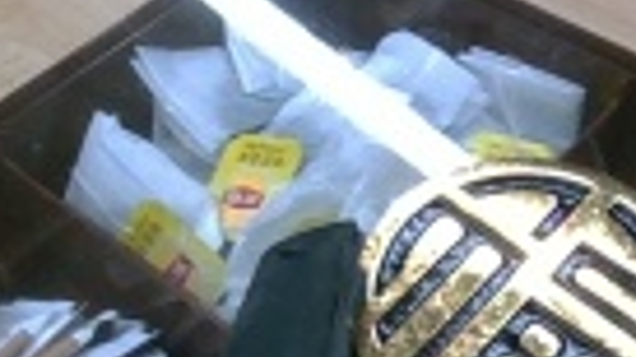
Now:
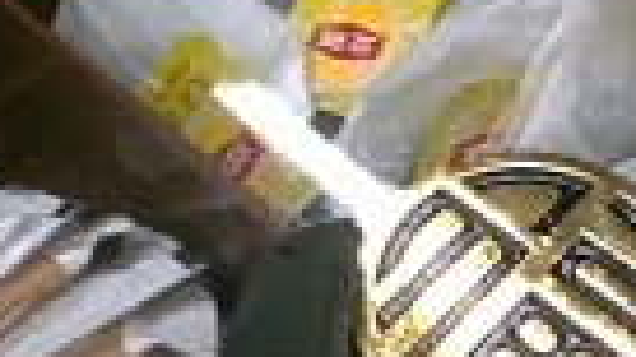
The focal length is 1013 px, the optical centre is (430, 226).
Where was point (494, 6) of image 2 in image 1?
[321, 174]
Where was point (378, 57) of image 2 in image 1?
[259, 206]
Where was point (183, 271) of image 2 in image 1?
[146, 336]
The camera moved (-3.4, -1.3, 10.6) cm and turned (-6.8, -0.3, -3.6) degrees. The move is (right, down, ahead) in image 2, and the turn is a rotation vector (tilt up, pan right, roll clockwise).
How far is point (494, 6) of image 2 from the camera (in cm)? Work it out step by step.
Match in image 1: (321, 174)
Lens distortion: small
With the camera's turn undone = (321, 174) rotated by (6.8, 0.3, 3.6) degrees = (332, 46)
Disparity in x = 332 - 494 = -162 px
Pixels from centre = 332 - 430 = -98 px
Depth = (focal length * move right - pixels from centre * move ahead) / disparity = (1013 * (-3.4) - (-98) * 10.6) / (-162) = (-3444.2 - (-1038.8)) / (-162) = -2405.4 / (-162) = 14.8 cm
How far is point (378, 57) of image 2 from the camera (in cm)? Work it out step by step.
Match in image 1: (259, 206)
Lens distortion: small
With the camera's turn undone = (259, 206) rotated by (6.8, 0.3, 3.6) degrees = (268, 74)
Disparity in x = 268 - 378 = -110 px
Pixels from centre = 268 - 430 = -162 px
Depth = (focal length * move right - pixels from centre * move ahead) / disparity = (1013 * (-3.4) - (-162) * 10.6) / (-110) = (-3444.2 - (-1717.2)) / (-110) = -1727 / (-110) = 15.7 cm
